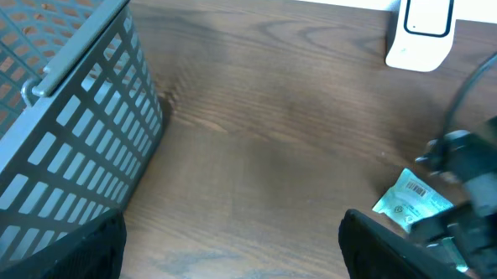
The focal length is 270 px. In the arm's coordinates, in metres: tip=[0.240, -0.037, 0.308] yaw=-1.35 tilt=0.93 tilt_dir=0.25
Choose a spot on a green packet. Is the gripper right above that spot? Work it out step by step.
Green packet: pixel (410, 203)
Where the gripper would land: (238, 257)
Error right in the image: about 0.223 m
Error up in the image: about 0.062 m
Image right, in the arm's axes = (cos(yaw), sin(yaw)) = (cos(-1.35), sin(-1.35)) = (0.219, -0.976)
Image up, in the arm's axes = (-sin(yaw), cos(yaw)) = (0.976, 0.219)
Move = error right * image right + error up * image up = 0.223 * (0.219, -0.976) + 0.062 * (0.976, 0.219) = (0.109, -0.204) m
Goal = tip + move = (0.240, -0.037) + (0.109, -0.204) = (0.349, -0.241) m
Length of the move = sqrt(0.109^2 + (-0.204)^2) = 0.231 m
Lined up (within 0.02 m)? 0.231 >= 0.02, so no
